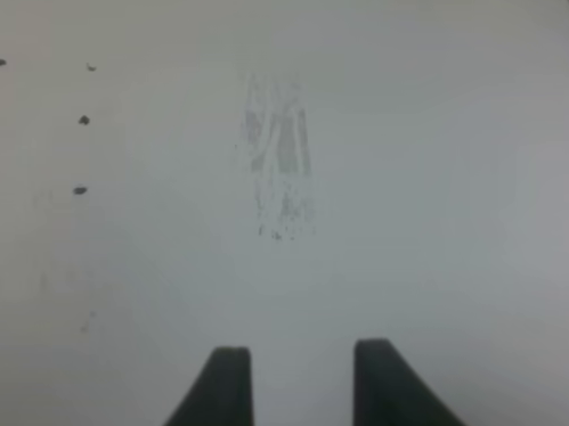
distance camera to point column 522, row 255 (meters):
0.43
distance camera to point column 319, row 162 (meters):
0.48
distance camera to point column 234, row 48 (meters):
0.56
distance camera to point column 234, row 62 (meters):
0.55
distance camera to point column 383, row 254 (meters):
0.43
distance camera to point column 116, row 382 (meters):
0.38
